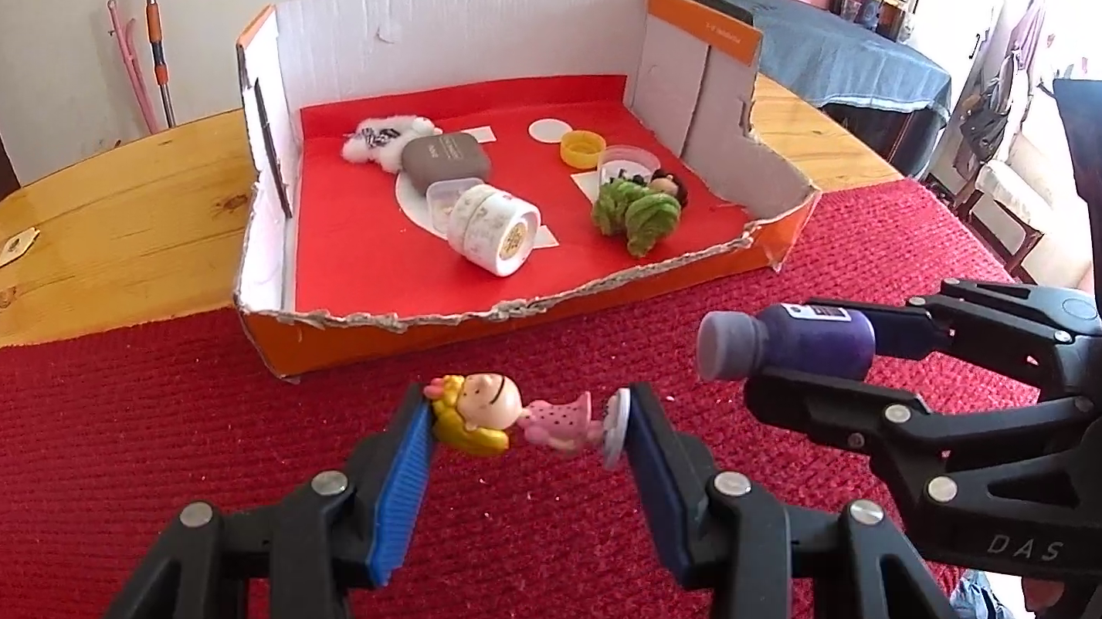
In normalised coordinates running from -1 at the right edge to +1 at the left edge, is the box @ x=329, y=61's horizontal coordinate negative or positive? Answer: positive
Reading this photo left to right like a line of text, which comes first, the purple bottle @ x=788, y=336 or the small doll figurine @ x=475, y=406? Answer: the small doll figurine
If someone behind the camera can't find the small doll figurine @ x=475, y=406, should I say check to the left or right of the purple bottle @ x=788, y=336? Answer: left
